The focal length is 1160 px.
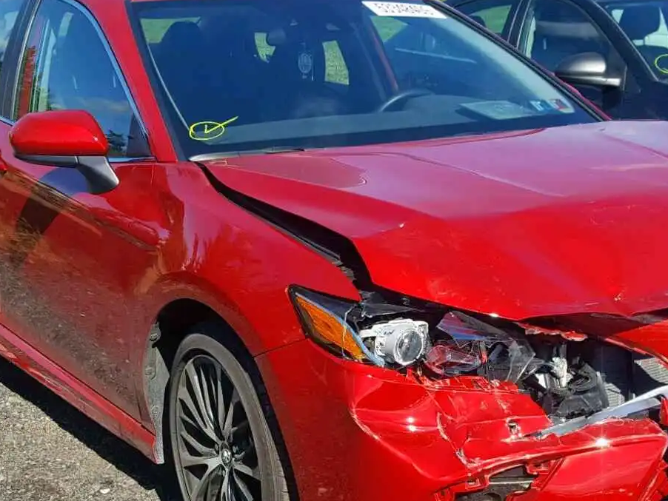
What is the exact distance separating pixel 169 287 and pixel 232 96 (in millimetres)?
784

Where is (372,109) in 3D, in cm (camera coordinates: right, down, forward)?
(13, -47, 394)

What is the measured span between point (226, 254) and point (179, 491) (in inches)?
47.0

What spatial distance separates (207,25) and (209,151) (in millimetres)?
669

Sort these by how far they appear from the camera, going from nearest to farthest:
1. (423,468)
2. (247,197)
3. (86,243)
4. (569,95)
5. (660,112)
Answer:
(423,468), (247,197), (86,243), (569,95), (660,112)

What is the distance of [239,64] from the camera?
391 centimetres

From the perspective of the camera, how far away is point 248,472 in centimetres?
318

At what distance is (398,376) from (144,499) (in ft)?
5.45

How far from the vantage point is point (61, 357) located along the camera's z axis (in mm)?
4138

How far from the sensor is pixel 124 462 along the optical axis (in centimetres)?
432

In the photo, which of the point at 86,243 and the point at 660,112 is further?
the point at 660,112

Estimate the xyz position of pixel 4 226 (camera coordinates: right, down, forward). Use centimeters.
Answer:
(-120, -8, 431)

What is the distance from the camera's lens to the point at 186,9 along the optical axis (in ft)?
13.4

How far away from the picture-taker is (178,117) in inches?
144

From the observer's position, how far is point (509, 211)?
2.98 metres

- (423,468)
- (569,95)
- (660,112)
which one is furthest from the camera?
(660,112)

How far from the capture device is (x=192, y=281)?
3193 mm

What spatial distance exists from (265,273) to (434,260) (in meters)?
0.46

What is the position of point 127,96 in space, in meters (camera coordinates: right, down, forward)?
(-0.66, -0.49, 3.76)

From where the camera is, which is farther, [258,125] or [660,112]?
[660,112]

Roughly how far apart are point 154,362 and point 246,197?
0.68 meters

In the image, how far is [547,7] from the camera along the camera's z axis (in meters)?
7.37

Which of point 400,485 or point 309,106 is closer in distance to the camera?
point 400,485
